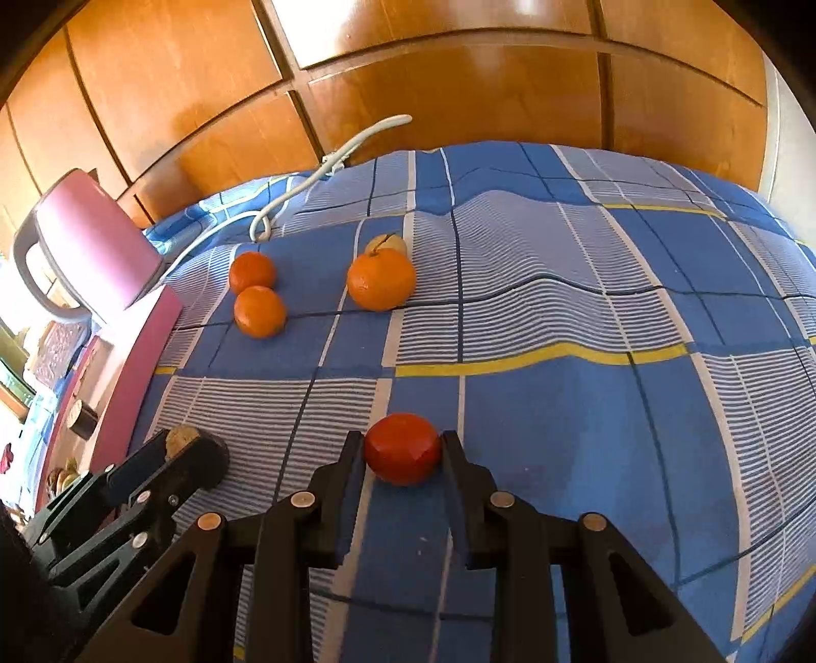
How wide is the red tomato-like fruit at (403, 455) where the fingers would close on it? Report lengths in m. Answer: 0.028m
depth of the red tomato-like fruit at (403, 455)
Report lengths in m. Answer: 0.106m
